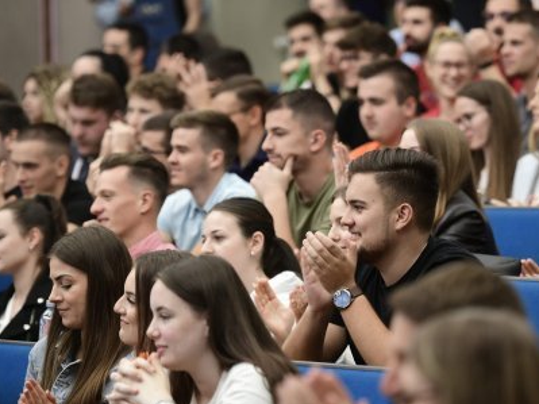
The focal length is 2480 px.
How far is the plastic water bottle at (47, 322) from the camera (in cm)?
835.4
